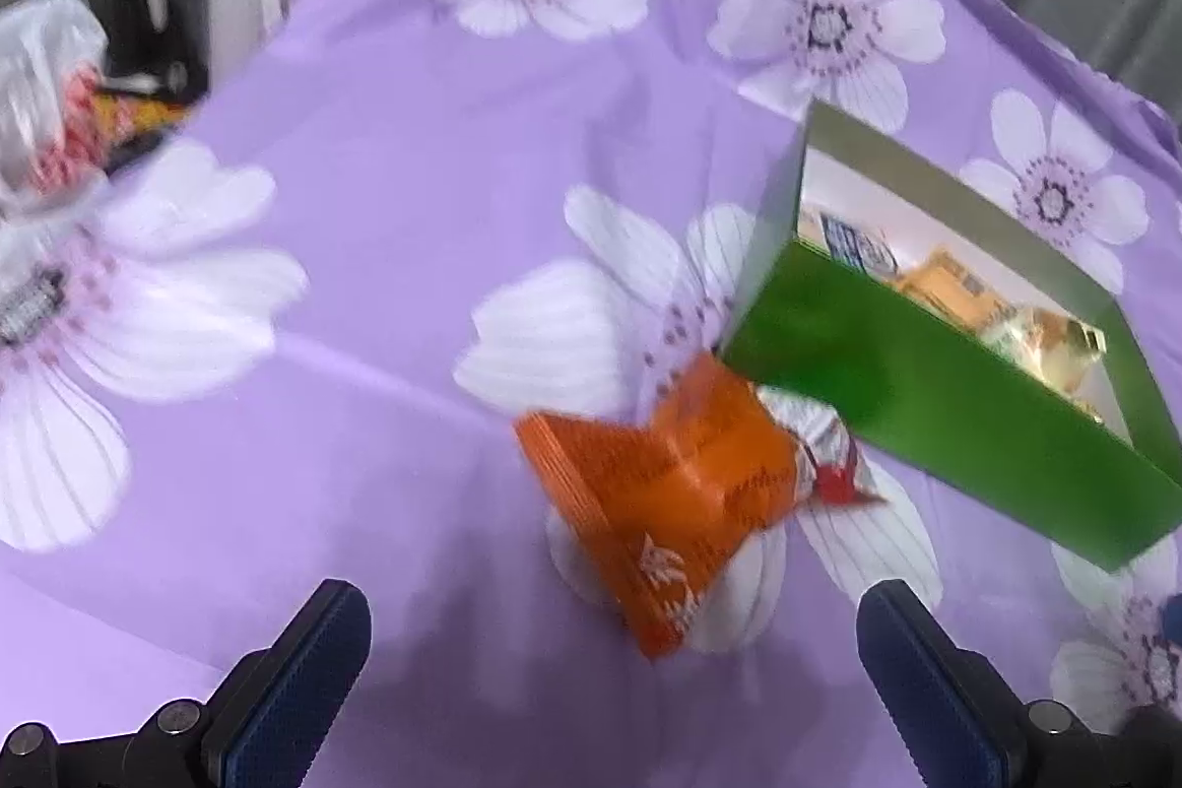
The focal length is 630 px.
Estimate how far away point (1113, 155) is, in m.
0.481
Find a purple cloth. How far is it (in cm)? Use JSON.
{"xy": [517, 123], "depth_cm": 33.4}
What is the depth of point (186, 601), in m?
0.141
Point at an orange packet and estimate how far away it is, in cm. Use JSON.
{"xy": [663, 500], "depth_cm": 17.2}
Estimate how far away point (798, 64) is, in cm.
50.6
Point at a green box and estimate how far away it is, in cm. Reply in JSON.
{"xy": [822, 330], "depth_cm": 23.3}
